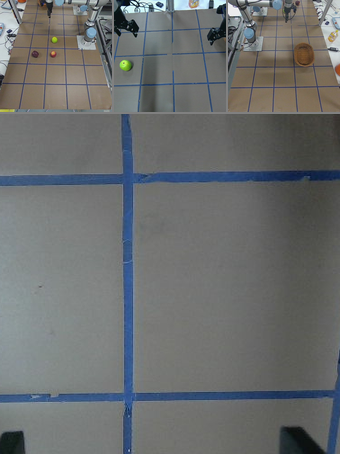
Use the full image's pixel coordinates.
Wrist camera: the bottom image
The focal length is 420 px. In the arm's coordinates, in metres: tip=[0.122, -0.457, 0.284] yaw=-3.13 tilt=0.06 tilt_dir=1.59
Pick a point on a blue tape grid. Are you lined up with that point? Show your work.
Blue tape grid: at (127, 288)
Where the gripper would land: (130, 296)
Error right in the picture ≈ -0.003 m
Error up in the picture ≈ 0.008 m
Picture right, in the arm's axes = (cos(yaw), sin(yaw)) = (cos(-3.13), sin(-3.13)) = (-1.000, -0.012)
Picture up, in the arm's axes = (-sin(yaw), cos(yaw)) = (0.012, -1.000)
Move = error right × picture right + error up × picture up = -0.003 × (-1.000, -0.012) + 0.008 × (0.012, -1.000) = (0.003, -0.008) m
New position = tip + move = (0.122, -0.457) + (0.003, -0.008) = (0.125, -0.465) m
Distance to move = √(0.003² + (-0.008)²) = 0.009 m
Lined up (within 0.02 m)? 0.009 < 0.02, so yes
